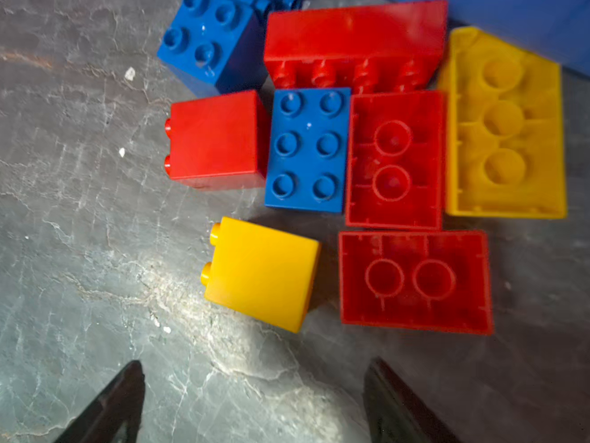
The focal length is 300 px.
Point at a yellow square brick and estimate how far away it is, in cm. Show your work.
Position in the image: (263, 273)
Endpoints: (211, 261), (311, 288)
Span in the image = sqrt((311 - 211)^2 + (288 - 261)^2) = 104 px
Physical span ≈ 3.9 cm
Distance from the camera = focal length * physical span / span in the image = 300 * 3.9 / 104 = 11.2 cm
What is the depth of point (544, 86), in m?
0.10
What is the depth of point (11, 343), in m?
0.18
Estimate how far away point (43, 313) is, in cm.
17.9
